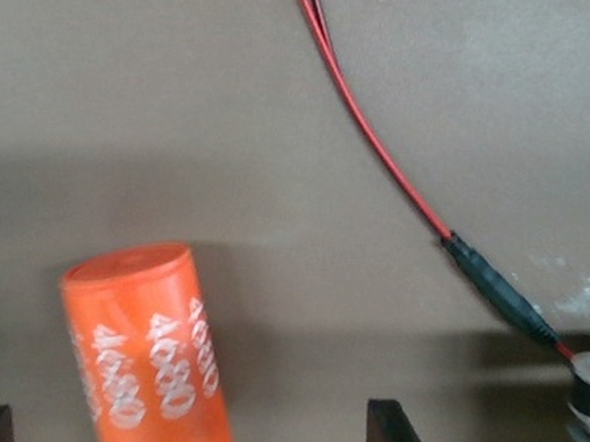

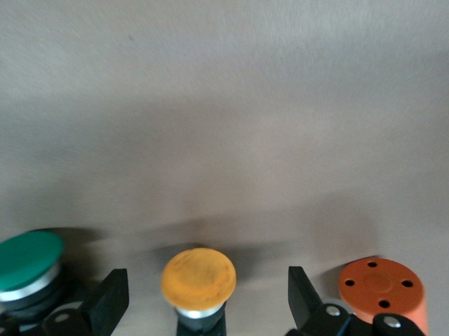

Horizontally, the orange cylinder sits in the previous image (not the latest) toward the left.
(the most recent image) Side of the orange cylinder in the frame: right.
